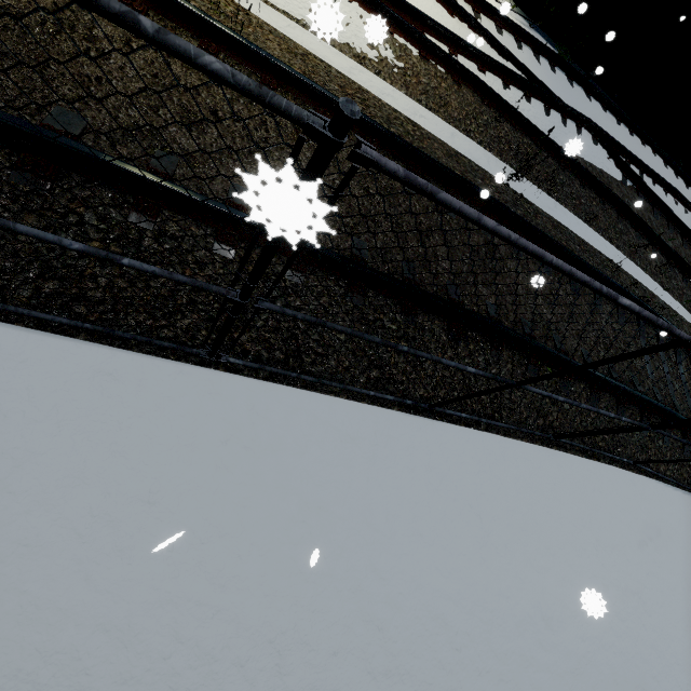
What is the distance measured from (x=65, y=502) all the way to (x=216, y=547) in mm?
921

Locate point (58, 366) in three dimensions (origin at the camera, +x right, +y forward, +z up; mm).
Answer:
(-1812, 2184, -133)

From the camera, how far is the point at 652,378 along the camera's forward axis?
6.16m

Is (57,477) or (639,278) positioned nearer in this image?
(57,477)

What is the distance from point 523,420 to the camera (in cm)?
415

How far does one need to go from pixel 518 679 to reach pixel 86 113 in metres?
6.01

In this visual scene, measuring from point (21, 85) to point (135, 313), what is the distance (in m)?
1.86

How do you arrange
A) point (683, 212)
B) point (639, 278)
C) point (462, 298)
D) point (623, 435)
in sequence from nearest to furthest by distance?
1. point (462, 298)
2. point (623, 435)
3. point (639, 278)
4. point (683, 212)

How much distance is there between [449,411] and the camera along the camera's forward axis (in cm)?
358

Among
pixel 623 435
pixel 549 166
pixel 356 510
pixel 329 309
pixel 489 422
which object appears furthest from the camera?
pixel 549 166

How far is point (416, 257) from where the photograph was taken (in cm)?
404

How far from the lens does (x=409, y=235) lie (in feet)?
13.5

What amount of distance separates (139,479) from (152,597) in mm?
674

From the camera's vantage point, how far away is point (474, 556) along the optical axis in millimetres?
3238

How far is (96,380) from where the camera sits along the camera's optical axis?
7.39 ft

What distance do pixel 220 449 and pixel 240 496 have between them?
0.36 m

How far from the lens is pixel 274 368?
2.80 meters

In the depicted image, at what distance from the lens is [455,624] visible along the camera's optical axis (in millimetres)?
2916

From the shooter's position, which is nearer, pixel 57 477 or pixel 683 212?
pixel 57 477

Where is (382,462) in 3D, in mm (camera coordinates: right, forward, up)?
(333, 3092, -1048)

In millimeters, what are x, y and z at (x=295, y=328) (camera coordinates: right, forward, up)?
(-435, 2994, 145)

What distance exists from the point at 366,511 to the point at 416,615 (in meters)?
0.88

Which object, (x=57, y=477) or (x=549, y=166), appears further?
(x=549, y=166)
